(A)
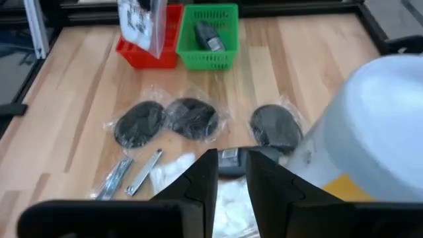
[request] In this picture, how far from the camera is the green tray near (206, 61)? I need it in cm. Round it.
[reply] 41
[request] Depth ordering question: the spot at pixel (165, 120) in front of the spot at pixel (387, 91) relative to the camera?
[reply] no
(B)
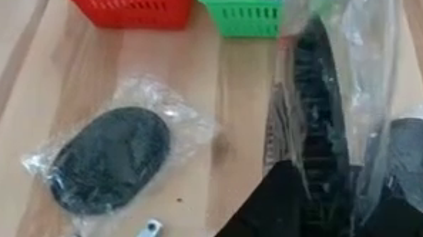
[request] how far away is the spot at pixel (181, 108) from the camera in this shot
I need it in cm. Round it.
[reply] 39
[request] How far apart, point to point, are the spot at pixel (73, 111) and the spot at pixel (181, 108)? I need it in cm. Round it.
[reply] 9
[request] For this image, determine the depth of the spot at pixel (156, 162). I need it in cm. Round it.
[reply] 36
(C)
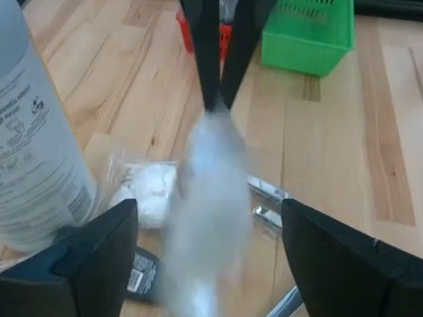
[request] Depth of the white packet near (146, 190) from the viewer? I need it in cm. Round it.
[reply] 30
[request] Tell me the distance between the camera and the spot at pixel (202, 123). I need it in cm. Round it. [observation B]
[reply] 38
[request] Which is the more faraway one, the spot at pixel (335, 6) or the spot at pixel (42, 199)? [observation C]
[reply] spot at pixel (335, 6)
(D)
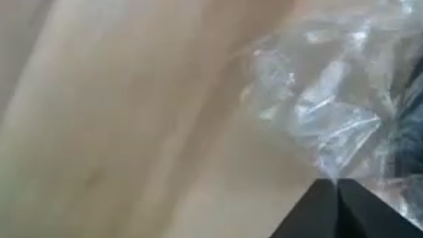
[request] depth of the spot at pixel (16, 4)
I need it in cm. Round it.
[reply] 10
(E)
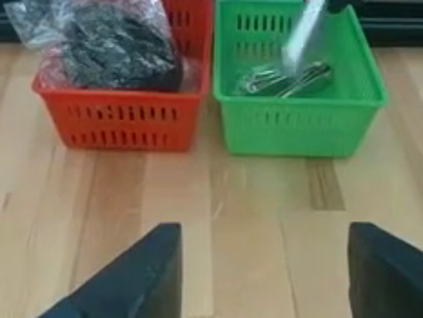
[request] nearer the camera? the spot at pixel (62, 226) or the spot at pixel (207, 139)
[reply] spot at pixel (62, 226)
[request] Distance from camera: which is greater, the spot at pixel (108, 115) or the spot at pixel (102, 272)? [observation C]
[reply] spot at pixel (108, 115)
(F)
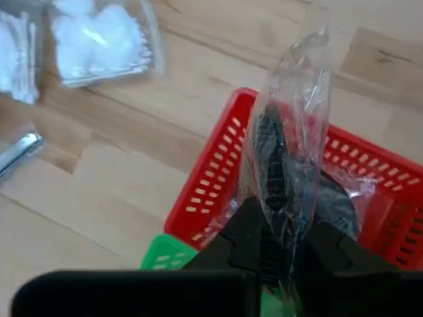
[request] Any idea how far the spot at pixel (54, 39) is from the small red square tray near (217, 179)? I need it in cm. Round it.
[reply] 22
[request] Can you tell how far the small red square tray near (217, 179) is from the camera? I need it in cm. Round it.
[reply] 22
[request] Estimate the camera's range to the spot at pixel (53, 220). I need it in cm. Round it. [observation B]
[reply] 35
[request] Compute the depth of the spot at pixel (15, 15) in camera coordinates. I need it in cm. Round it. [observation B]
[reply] 48
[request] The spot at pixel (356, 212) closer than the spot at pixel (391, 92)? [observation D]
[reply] yes
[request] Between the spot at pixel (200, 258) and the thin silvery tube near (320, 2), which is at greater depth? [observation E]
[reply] thin silvery tube near (320, 2)
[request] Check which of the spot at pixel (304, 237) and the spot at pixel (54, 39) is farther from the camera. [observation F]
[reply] spot at pixel (54, 39)
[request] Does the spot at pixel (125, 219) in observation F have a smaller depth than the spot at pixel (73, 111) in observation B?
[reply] yes
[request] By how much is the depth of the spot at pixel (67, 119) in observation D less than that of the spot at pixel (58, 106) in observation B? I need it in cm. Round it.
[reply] 30
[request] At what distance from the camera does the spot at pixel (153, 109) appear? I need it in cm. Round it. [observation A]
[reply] 38
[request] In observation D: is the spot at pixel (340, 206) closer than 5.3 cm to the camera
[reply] no
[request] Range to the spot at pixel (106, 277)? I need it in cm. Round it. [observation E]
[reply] 8
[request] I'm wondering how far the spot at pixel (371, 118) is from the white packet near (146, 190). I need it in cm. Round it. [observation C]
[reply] 29
